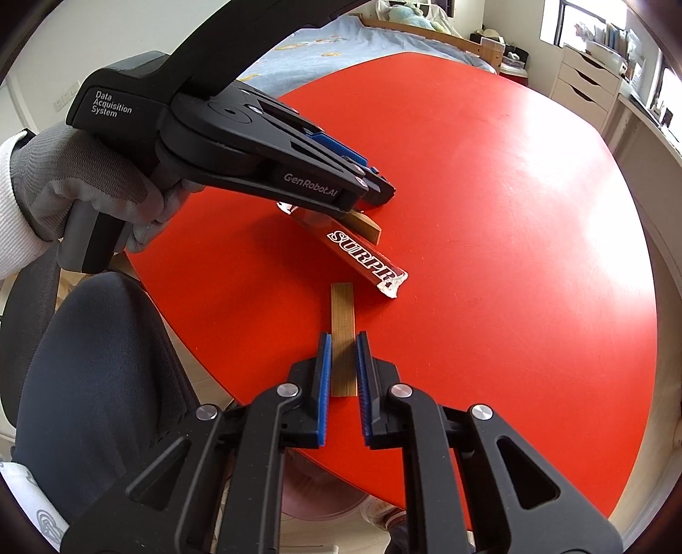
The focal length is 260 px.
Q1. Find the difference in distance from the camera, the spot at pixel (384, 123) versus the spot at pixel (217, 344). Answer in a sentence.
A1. The difference in camera distance, the spot at pixel (384, 123) minus the spot at pixel (217, 344), is 10.8 cm.

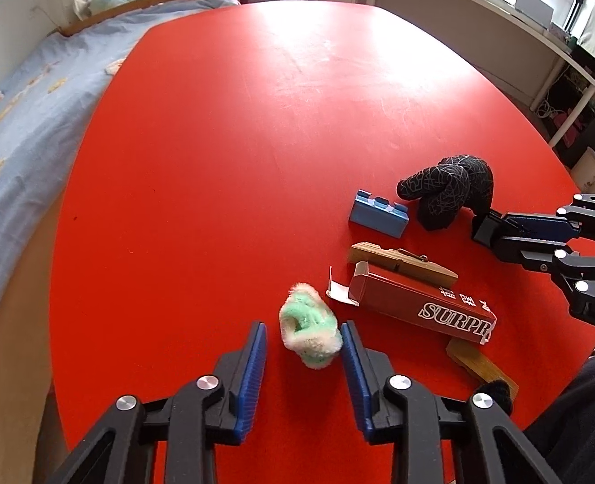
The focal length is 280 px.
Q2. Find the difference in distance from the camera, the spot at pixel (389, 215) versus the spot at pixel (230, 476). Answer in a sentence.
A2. The difference in camera distance, the spot at pixel (389, 215) minus the spot at pixel (230, 476), is 5.5 cm.

